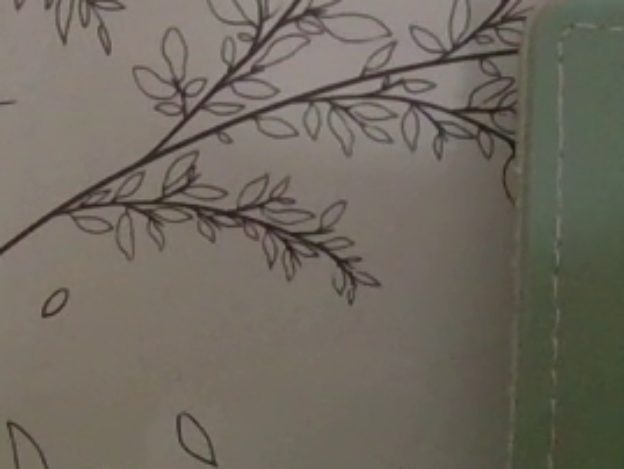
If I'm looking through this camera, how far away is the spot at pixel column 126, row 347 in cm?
~10.4 cm
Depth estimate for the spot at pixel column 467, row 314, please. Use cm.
~10.1 cm
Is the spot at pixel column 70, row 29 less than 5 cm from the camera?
No
